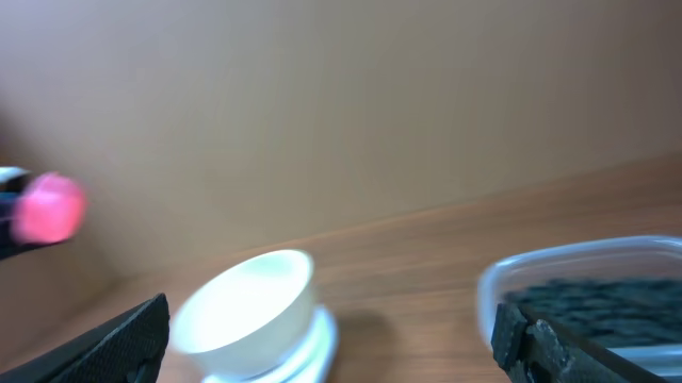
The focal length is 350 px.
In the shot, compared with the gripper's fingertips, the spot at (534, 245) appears higher.
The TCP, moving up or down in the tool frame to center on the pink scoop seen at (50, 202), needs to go 84 millimetres down.
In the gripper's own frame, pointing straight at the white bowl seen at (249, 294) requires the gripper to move down.
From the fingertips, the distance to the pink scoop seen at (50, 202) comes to 387 millimetres.
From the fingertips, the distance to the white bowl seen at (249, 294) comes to 395 millimetres.
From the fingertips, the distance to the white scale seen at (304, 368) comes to 299 millimetres.
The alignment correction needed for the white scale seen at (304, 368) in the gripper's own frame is 35 millimetres left and 241 millimetres down.
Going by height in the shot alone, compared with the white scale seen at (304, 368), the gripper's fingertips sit higher.
